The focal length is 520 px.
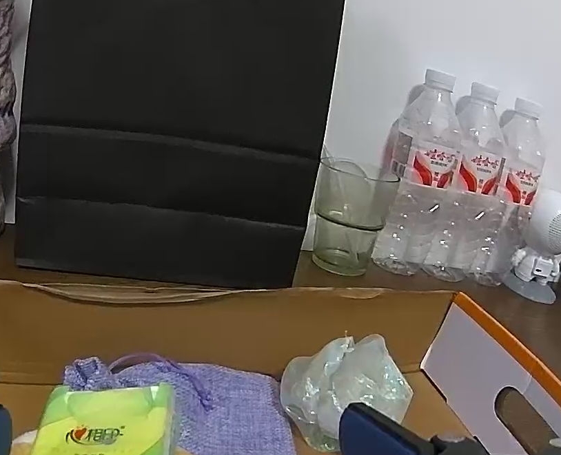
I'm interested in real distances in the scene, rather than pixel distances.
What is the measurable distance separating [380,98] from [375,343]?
1.160ft

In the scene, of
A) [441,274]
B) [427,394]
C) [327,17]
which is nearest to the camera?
[427,394]

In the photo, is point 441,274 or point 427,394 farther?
point 441,274

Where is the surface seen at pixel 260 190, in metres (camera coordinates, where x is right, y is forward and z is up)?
(-0.016, 0.442, 0.032)

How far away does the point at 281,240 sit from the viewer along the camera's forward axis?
46.0cm

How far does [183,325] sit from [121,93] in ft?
0.69

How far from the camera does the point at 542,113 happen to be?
1.950 feet

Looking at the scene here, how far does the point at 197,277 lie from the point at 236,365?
15.5cm

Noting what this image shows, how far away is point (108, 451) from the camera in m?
0.15

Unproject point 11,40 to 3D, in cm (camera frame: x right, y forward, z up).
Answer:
(-23.2, 39.7, 17.6)

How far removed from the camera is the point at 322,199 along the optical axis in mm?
533

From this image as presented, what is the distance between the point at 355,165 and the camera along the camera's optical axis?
0.58 metres

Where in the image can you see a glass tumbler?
(349, 217)

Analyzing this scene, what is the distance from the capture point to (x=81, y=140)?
15.68 inches

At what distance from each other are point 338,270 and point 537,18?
16.03 inches

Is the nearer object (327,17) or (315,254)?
(327,17)

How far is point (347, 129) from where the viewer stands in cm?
56.3

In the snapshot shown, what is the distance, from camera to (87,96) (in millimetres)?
390

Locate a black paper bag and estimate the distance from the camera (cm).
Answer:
[180,96], 40.7 cm
